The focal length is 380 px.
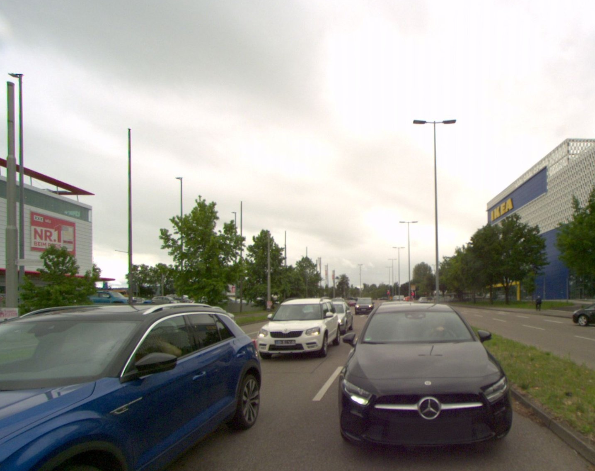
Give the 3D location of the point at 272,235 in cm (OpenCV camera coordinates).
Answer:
(-276, 18, 5222)

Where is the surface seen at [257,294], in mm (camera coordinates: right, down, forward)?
(-4687, 7512, 49911)

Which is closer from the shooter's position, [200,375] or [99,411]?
[99,411]

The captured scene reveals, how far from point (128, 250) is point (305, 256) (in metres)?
54.5

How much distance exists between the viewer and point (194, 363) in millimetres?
3848

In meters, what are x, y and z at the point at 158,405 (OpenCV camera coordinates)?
(-1.04, 1.32, 3.06)

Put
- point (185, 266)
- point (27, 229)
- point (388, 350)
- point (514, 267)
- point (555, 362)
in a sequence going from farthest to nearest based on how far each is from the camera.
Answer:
point (27, 229) → point (514, 267) → point (185, 266) → point (555, 362) → point (388, 350)

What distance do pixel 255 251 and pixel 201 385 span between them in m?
47.1

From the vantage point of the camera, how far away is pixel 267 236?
51.3m

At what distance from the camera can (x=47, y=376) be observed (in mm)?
4092

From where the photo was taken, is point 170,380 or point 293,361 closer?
point 170,380

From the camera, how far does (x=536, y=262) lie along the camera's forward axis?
178 ft

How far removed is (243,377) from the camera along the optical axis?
14.8ft

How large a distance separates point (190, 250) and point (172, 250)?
142 centimetres

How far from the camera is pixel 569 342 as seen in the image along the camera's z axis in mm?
11144

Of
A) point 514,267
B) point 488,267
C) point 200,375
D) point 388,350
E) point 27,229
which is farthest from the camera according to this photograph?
point 27,229

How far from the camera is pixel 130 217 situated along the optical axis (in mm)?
24838

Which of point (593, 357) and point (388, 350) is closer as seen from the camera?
point (388, 350)

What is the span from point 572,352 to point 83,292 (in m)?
21.5

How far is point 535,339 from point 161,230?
29568 mm

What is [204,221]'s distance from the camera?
35695mm

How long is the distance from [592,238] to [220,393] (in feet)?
141

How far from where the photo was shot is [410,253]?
50964mm
